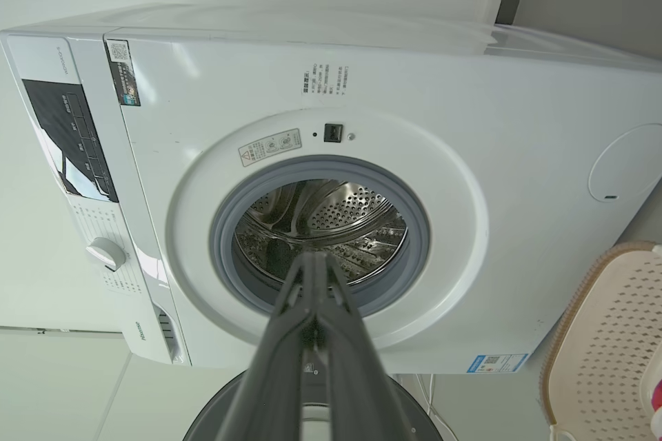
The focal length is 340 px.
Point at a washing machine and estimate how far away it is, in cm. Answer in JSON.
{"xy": [443, 149], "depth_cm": 42.6}
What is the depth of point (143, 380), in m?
1.387
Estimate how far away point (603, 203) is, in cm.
47.0
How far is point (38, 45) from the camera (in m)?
0.346
